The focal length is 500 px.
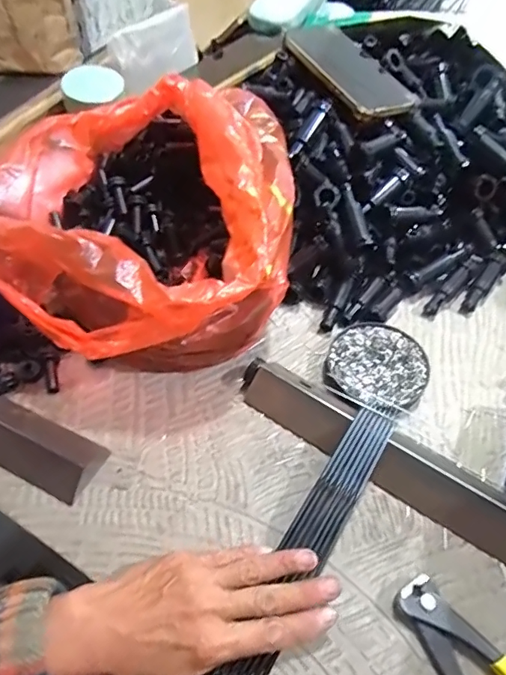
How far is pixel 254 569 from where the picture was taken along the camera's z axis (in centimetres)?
32.3

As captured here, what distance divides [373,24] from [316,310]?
39.0 cm

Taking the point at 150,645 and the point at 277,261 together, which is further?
the point at 277,261

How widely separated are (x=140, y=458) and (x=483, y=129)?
17.63 inches

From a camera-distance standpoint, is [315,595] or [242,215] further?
[242,215]

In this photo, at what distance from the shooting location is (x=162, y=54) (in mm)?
557

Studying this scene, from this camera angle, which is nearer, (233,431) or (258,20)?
(233,431)

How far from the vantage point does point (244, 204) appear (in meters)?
0.382

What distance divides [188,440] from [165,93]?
32.5cm

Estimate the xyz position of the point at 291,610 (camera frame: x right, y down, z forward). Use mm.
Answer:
(24, 171, 308)

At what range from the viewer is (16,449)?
38.6 centimetres

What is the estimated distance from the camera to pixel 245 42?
0.639 meters

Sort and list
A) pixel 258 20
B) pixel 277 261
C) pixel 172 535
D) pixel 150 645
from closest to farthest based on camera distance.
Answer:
1. pixel 150 645
2. pixel 172 535
3. pixel 277 261
4. pixel 258 20

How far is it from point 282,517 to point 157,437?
0.390ft

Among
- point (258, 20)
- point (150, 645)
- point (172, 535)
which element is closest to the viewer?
point (150, 645)

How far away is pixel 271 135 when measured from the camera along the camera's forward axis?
487 millimetres

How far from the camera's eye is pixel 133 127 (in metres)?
0.495

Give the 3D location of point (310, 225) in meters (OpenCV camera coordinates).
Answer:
(0.055, -0.108, 0.492)

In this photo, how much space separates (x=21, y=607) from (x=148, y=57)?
538 mm

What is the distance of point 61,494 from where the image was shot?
0.369 m

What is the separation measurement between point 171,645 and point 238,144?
35.5 centimetres

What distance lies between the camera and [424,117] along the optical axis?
533mm

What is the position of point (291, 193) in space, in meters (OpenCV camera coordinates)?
(0.033, -0.125, 0.442)
